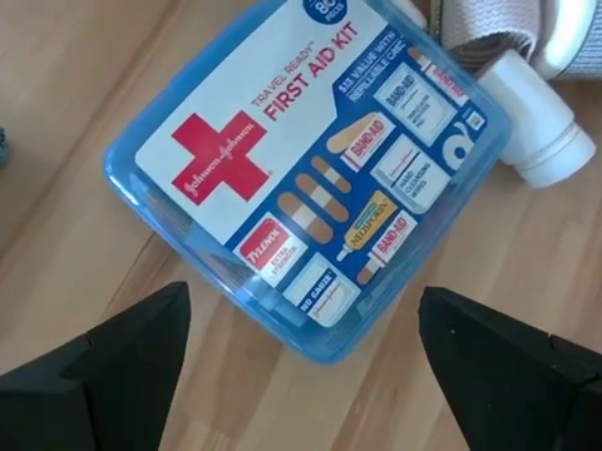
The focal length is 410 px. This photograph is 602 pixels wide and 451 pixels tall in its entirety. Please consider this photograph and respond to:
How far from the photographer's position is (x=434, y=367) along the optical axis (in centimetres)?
10.1

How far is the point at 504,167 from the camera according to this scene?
0.885 ft

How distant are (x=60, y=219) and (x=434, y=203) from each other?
0.19 metres

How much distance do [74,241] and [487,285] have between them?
0.24m

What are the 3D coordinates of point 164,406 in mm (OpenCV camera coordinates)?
(-30, 39, 85)

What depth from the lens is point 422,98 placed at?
206 mm

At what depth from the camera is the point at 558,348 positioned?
0.07m

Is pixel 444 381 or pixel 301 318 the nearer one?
pixel 444 381

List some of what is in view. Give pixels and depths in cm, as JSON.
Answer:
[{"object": "blue-white first-aid box", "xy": [321, 188], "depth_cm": 18.5}]

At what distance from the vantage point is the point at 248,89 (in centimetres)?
18.7

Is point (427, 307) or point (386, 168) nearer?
point (427, 307)

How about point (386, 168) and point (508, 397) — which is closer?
point (508, 397)

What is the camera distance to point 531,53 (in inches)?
9.29

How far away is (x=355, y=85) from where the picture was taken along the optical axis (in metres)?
0.20

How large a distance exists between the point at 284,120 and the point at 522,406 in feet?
0.48

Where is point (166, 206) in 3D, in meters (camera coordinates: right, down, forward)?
(-0.057, -0.008, 0.169)

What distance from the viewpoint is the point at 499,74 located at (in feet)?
0.75

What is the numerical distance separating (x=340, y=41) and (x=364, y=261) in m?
0.11
